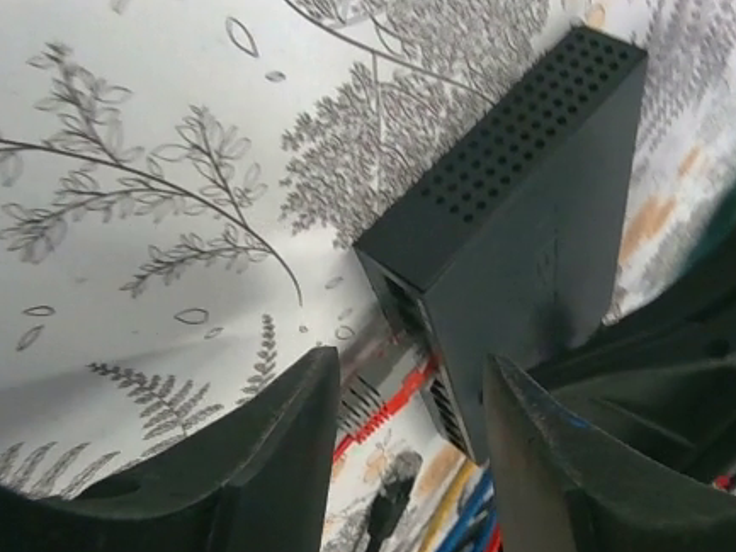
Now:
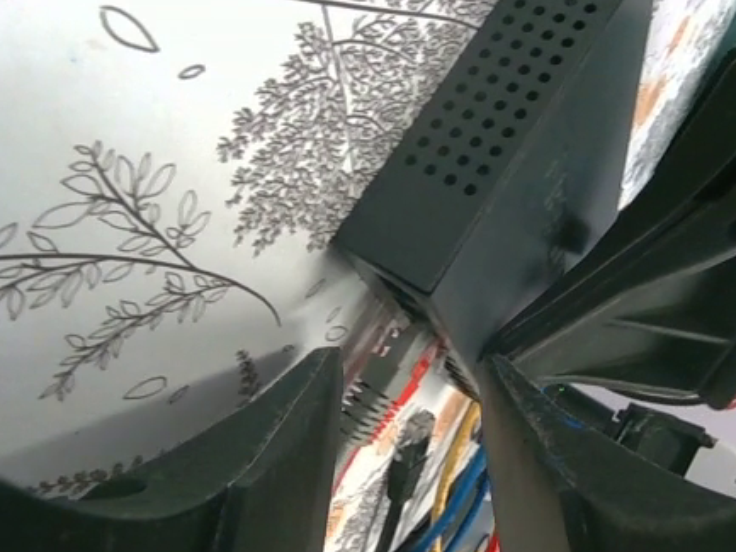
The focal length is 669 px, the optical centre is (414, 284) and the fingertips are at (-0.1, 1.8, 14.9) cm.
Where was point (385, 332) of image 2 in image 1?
[386, 345]
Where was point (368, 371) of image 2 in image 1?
[364, 369]
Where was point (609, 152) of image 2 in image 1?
[598, 234]
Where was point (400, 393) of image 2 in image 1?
[391, 396]
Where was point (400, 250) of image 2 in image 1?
[406, 256]
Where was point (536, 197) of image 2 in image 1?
[526, 242]
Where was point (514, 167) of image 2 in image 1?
[506, 207]
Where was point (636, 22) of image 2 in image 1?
[621, 118]
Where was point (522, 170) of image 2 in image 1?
[514, 210]
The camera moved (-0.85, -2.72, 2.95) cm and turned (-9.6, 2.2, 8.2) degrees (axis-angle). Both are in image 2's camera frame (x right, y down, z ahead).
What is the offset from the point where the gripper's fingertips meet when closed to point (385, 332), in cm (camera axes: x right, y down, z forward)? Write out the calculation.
Same point in image 1: (386, 345)
Lens distortion: small
With the camera's turn undone = (386, 345) rotated by (9.6, -2.2, -8.2) degrees = (361, 238)
Shift in y = 238 − 332 = -94 px
Pixels from centre = 238 − 284 = -46 px
Depth = (focal length × move down − pixels from centre × move ahead) / shift = (669 × (-2.72) − (-46) × 2.95) / (-94) = (-1819.68 − (-135.7)) / (-94) = -1683.98 / (-94) = 17.9 cm
Right of the camera = (x − centre x) × depth / focal length = (385 − 414) × 17.9 / 669 = -0.8 cm
Down from the camera = (y − centre y) × depth / focal length = (332 − 284) × 17.9 / 669 = 1.3 cm
From the fingertips = (right, down, depth) − fingertips = (-0.8, 1.3, 17.9) − (-0.1, 1.8, 14.9) = (-0.7, -0.5, 3.0) cm
Would closing now pinch that exact spot? no
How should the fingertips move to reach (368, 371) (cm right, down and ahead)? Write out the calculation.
Same point in image 1: (364, 369)
Lens distortion: small
With the camera's turn undone = (364, 369) rotated by (9.6, -2.2, -8.2) degrees = (343, 265)
Shift in y = 265 − 371 = -106 px
Pixels from centre = 265 − 284 = -19 px
Depth = (focal length × move down − pixels from centre × move ahead) / shift = (669 × (-2.72) − (-19) × 2.95) / (-106) = (-1819.68 − (-56.05)) / (-106) = -1763.63 / (-106) = 16.6 cm
Right of the camera = (x − centre x) × depth / focal length = (368 − 414) × 16.6 / 669 = -1.1 cm
Down from the camera = (y − centre y) × depth / focal length = (371 − 284) × 16.6 / 669 = 2.2 cm
From the fingertips = (right, down, depth) − fingertips = (-1.1, 2.2, 16.6) − (-0.1, 1.8, 14.9) = (-1.0, 0.4, 1.7) cm
Would closing now pinch that exact spot? maybe
